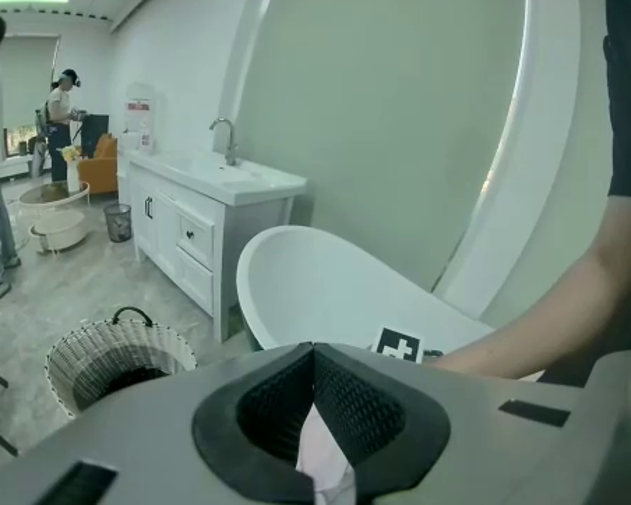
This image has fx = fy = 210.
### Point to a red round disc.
red round disc not found

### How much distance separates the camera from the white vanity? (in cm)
75.3 centimetres

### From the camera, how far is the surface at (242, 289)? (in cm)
48.8 centimetres

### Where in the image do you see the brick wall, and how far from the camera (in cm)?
no brick wall in view

